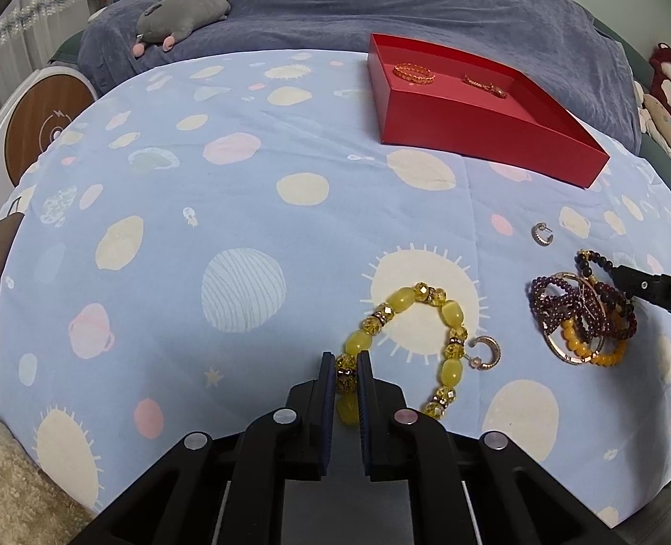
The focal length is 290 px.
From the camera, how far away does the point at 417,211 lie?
0.18 metres

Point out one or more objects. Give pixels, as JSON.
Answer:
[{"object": "yellow bead bracelet", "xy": [411, 346]}, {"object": "small gold C-shaped hoop earring", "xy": [487, 352]}, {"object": "grey plush toy", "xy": [183, 15]}]

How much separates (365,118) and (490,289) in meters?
0.18

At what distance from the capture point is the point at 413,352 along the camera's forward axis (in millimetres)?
129

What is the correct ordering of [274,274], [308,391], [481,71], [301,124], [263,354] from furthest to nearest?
[481,71] → [301,124] → [274,274] → [263,354] → [308,391]

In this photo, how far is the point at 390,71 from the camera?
319 millimetres

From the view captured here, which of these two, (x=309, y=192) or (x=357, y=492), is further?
(x=309, y=192)

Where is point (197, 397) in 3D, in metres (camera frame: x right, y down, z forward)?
(-0.062, 0.055, 0.112)

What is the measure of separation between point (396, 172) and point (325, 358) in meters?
0.14

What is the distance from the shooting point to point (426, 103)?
0.587 ft

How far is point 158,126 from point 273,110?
12.8cm

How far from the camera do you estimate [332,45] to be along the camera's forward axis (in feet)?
2.13

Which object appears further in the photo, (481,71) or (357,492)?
(481,71)

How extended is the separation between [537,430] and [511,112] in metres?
0.37

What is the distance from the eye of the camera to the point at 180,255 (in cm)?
15.2

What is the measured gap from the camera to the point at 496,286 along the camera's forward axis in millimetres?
149

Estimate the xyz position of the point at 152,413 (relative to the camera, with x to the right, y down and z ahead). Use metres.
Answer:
(-0.086, 0.064, 0.105)

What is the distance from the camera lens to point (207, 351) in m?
0.12
